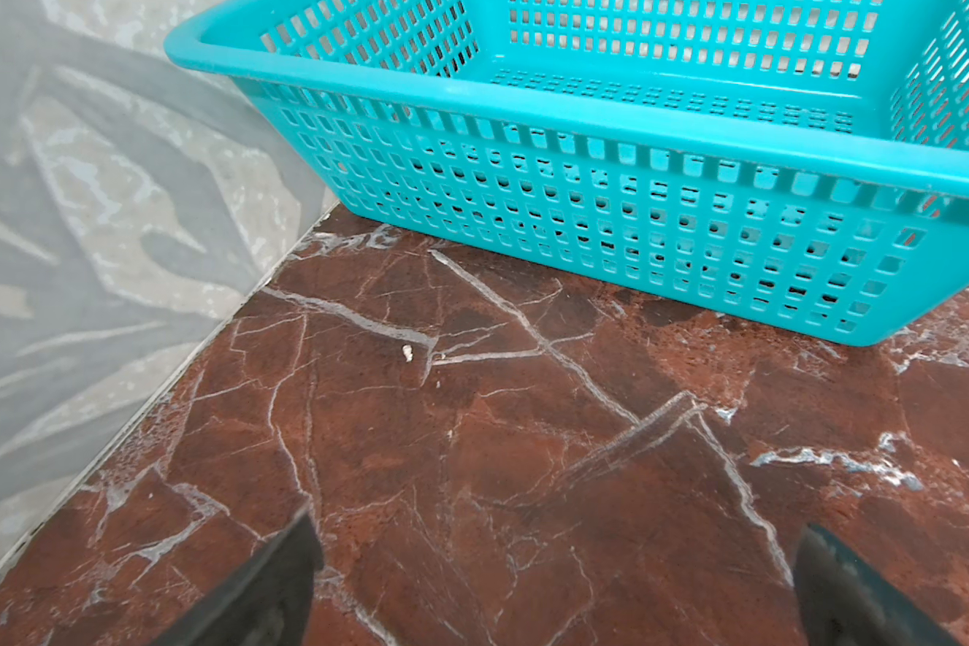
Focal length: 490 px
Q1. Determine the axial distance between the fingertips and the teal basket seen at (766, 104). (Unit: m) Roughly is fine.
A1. 0.28

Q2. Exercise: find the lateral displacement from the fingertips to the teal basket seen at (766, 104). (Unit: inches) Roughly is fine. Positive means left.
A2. -6

